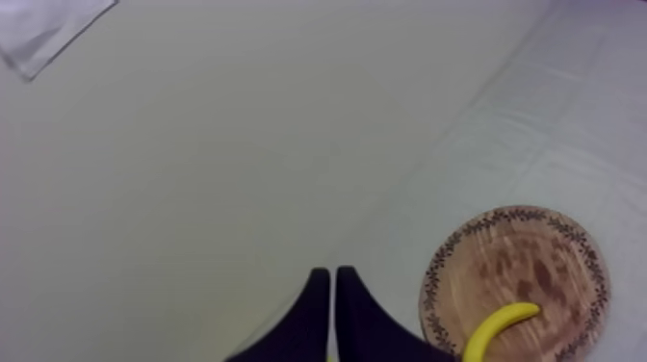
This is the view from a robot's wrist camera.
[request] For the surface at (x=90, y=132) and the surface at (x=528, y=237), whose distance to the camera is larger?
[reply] the surface at (x=528, y=237)
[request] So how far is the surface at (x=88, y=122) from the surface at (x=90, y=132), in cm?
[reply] 1.5 cm
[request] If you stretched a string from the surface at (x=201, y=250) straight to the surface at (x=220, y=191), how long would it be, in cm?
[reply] 10.5 cm
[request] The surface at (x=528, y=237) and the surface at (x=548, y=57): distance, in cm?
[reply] 45.8 cm
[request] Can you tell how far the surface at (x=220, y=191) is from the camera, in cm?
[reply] 57.5 cm
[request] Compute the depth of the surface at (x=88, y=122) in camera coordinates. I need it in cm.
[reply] 45.8 cm
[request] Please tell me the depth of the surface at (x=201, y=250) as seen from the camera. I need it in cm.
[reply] 58.0 cm
